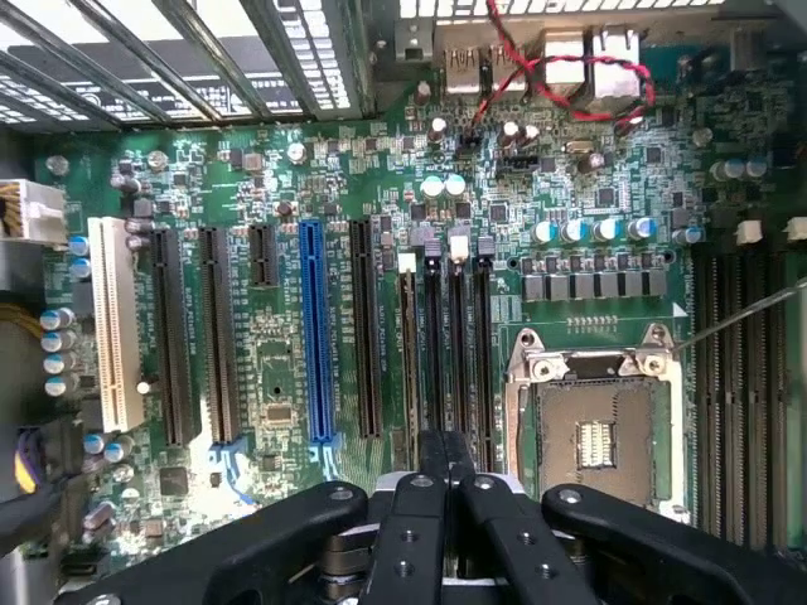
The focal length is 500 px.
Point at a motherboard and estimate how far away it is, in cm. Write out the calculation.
Location: (298, 296)
Endpoints: (75, 318), (761, 296)
Span in the image = √((761 - 75)² + (318 - 296)²) = 686 px
Actual span ≈ 29.2 cm
Depth = focal length · actual span / span in the image = 500 · 29.2 / 686 = 21.3 cm
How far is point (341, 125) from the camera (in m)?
0.21
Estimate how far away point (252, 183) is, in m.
0.21
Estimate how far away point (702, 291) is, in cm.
20.9
